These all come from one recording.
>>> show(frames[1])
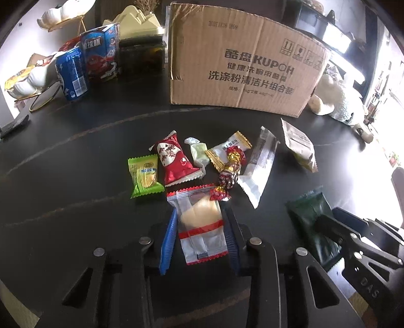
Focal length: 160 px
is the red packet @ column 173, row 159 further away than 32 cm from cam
no
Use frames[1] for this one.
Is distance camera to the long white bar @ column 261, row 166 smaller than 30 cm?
yes
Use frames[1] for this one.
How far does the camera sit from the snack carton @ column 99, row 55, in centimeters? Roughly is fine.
approx. 22 cm
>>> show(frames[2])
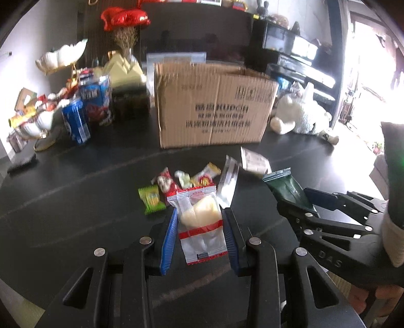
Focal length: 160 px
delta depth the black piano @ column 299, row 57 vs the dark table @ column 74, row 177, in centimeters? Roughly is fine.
approx. 115 cm
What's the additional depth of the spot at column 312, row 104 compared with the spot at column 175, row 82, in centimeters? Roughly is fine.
approx. 19 cm
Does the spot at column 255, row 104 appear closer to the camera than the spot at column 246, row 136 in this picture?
yes
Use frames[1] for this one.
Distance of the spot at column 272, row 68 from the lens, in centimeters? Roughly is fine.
approx. 17 cm
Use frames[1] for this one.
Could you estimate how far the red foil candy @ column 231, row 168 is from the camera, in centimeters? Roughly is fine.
approx. 14 cm
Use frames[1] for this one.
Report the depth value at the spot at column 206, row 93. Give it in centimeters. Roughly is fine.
approx. 21 cm
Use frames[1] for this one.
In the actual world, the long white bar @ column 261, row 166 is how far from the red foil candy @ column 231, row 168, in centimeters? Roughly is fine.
approx. 3 cm
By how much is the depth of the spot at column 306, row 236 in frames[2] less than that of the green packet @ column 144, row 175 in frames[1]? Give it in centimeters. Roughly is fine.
5 cm
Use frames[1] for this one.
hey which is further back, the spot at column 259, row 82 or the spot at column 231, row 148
the spot at column 259, row 82
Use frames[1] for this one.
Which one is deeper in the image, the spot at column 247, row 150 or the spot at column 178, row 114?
the spot at column 178, row 114
